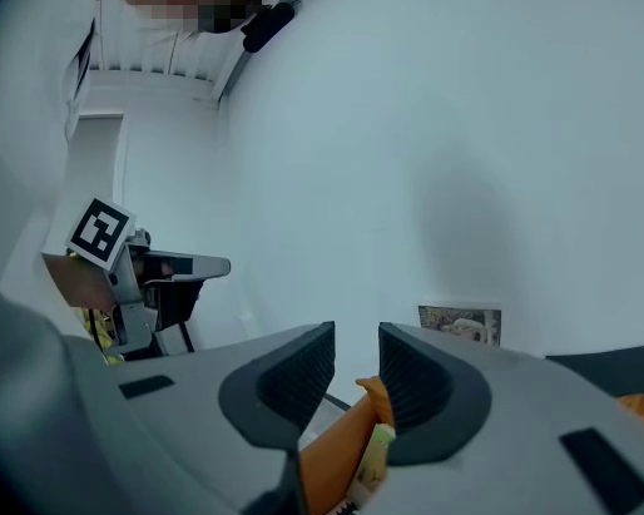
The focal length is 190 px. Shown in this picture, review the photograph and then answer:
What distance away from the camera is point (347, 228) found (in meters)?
0.66

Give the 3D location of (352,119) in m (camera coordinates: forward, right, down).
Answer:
(0.543, 0.093, -0.473)

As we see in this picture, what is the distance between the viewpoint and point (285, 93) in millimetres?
813

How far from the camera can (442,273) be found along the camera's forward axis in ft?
1.43

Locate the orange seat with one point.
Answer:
(327, 464)

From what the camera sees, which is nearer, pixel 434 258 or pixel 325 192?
pixel 434 258

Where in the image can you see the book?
[376,459]

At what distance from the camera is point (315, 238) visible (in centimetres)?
81.7

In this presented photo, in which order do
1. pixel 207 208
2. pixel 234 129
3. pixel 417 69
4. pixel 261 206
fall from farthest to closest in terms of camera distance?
pixel 207 208, pixel 234 129, pixel 261 206, pixel 417 69

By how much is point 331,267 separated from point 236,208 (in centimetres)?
116.5

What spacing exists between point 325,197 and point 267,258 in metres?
0.66

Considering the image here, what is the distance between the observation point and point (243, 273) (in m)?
1.65

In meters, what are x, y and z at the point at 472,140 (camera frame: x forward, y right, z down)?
(0.302, 0.344, -0.268)

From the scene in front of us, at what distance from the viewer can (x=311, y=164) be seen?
2.444 ft

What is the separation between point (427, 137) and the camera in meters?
0.38

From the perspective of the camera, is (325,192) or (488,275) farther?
(325,192)

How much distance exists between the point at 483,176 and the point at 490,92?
215 mm

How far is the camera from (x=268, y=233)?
114.3 cm

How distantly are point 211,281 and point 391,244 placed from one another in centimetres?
171.0
